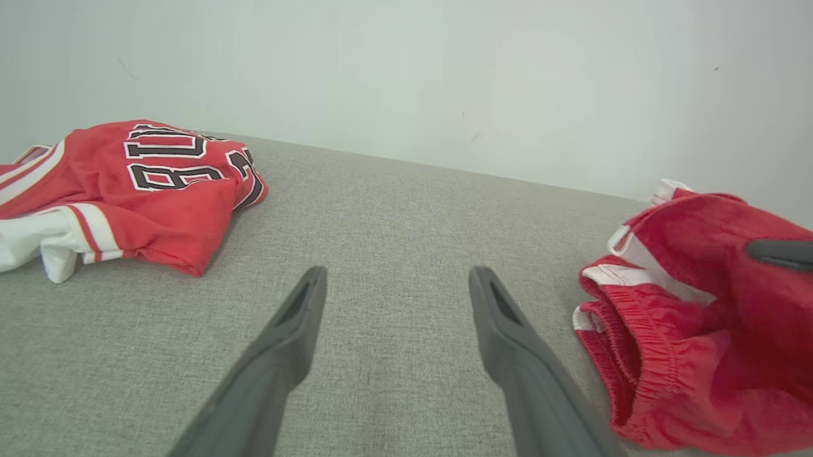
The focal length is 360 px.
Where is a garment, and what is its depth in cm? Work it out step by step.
Pixel: (723, 335)
Opposite edges: (712, 451), (735, 197)
Apparent span = sqrt((735 - 712)^2 + (451 - 197)^2) = 255 px
Physical span ≈ 13.9 cm
Depth = focal length * physical span / apparent span = 360 * 13.9 / 255 = 19.6 cm
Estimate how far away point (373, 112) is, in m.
0.595
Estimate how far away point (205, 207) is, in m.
0.235
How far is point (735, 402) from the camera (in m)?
0.180
